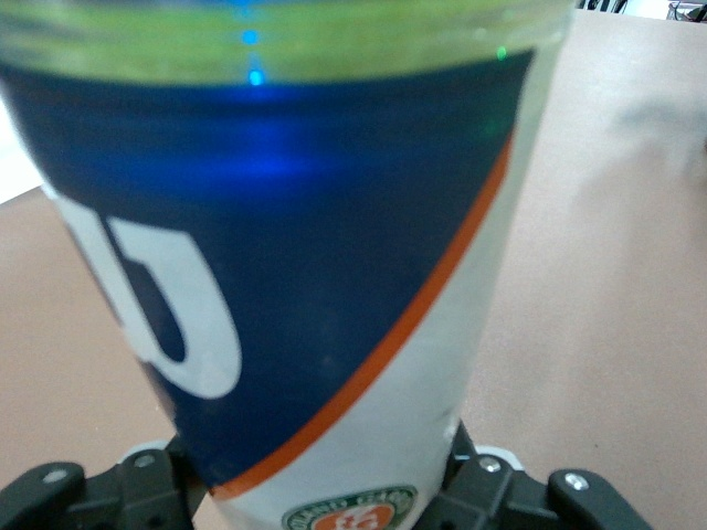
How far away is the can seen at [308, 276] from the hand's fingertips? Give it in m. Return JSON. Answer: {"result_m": 0.124}
